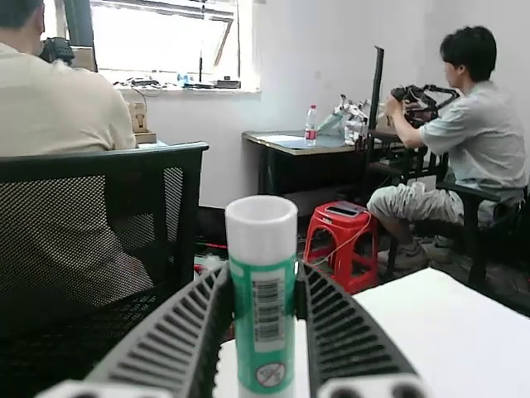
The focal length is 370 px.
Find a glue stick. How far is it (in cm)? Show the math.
Position in the image: (261, 290)
Opposite edges: (235, 296), (293, 296)
Apparent span = 293 - 235 = 58 px
True span ≈ 1.8 cm
Distance from the camera = focal length × true span / apparent span = 370 × 1.8 / 58 = 11.5 cm
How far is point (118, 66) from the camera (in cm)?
214.9
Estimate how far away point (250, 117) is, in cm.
247.7
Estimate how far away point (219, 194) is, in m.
2.480
